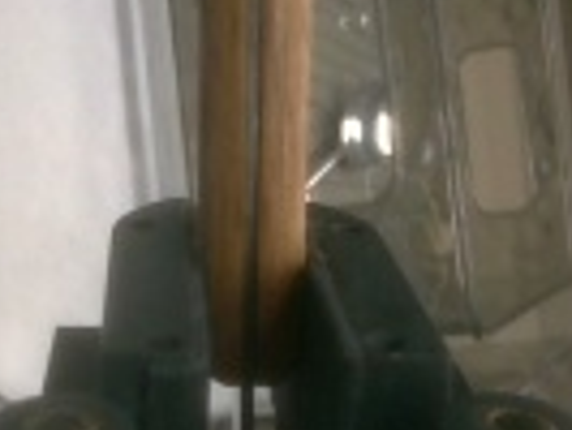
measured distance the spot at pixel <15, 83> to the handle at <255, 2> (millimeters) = 128
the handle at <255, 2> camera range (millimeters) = 83
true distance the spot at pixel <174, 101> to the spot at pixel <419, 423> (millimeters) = 200
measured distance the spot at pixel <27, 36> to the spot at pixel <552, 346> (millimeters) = 338
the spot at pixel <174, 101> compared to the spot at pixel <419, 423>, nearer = spot at pixel <419, 423>
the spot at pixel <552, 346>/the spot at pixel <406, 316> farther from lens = spot at pixel <552, 346>
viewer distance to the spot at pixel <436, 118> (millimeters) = 233
